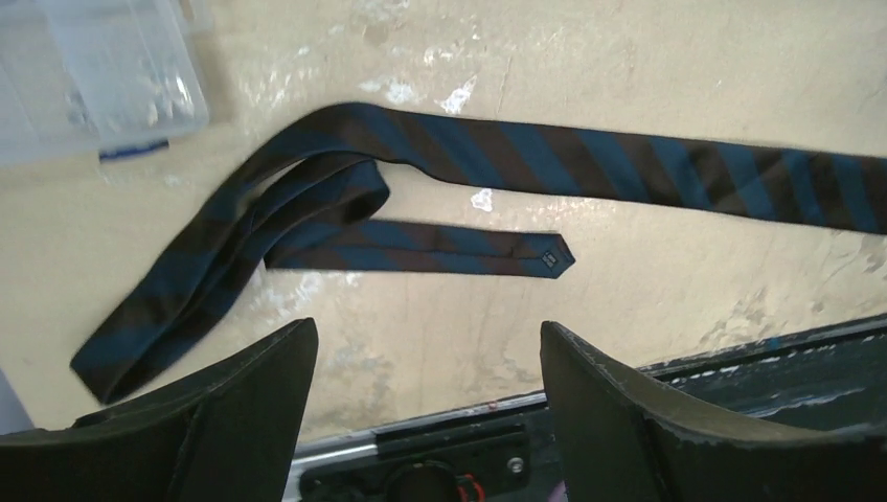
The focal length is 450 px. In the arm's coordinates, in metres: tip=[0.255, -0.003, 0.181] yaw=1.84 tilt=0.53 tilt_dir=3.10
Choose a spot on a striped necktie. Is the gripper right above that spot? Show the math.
Striped necktie: pixel (297, 224)
Spot straight below the gripper: (392, 205)
Offset right in the picture ≈ -0.062 m
Offset up in the picture ≈ -0.008 m
Picture right, in the arm's axes = (cos(yaw), sin(yaw)) = (cos(1.84), sin(1.84)) = (-0.266, 0.964)
Picture up, in the arm's axes = (-sin(yaw), cos(yaw)) = (-0.964, -0.266)
Move = offset right × picture right + offset up × picture up = -0.062 × (-0.266, 0.964) + (-0.008) × (-0.964, -0.266) = (0.024, -0.058) m
New position = tip + move = (0.255, -0.003) + (0.024, -0.058) = (0.279, -0.061) m
Distance to move = √(0.024² + (-0.058)²) = 0.063 m
Lined up (within 0.02 m)? 0.063 ≥ 0.02, so no
